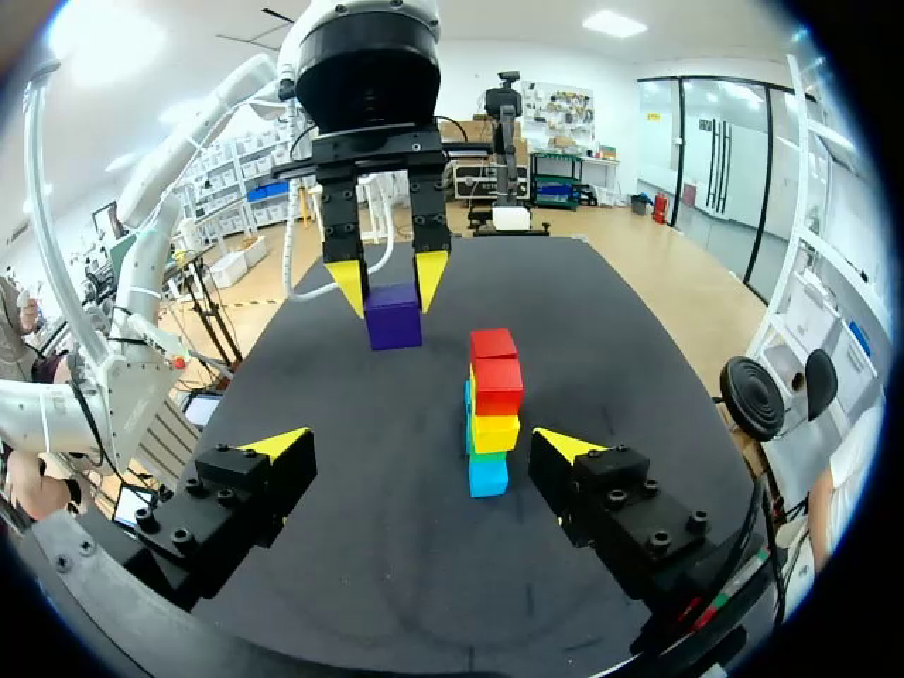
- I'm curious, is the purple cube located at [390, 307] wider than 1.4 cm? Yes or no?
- yes
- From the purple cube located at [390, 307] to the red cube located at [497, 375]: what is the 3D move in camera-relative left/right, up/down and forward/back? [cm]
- right 6.7 cm / down 4.3 cm / forward 3.0 cm
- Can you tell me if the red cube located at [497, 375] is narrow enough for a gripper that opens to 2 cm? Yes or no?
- no
